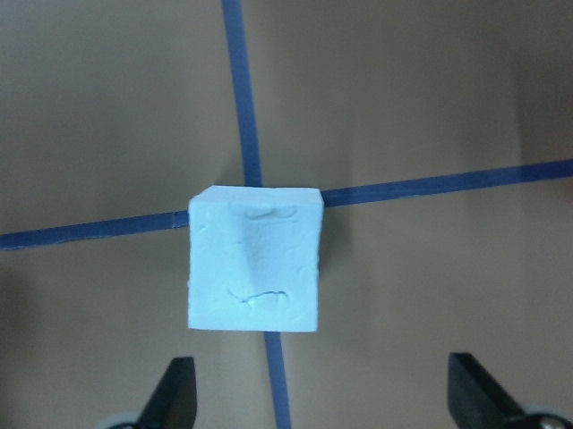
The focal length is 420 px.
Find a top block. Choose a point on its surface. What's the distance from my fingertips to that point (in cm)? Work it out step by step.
Where the fingertips would meet: at (318, 364), depth ≈ 16.0 cm
Top block: at (255, 236), depth ≈ 18.2 cm
Ahead = object depth - fingertip depth = 18.2 - 16.0 = 2.2 cm
Right of the fingertips ≈ -2.6 cm
Down from the fingertips ≈ -4.8 cm
Total distance = √(ahead² + right² + down²) = √(2.2² + (-2.6)² + (-4.8)²) = 5.9 cm
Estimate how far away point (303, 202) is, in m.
0.183
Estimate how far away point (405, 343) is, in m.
0.252
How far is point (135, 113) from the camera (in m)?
0.235
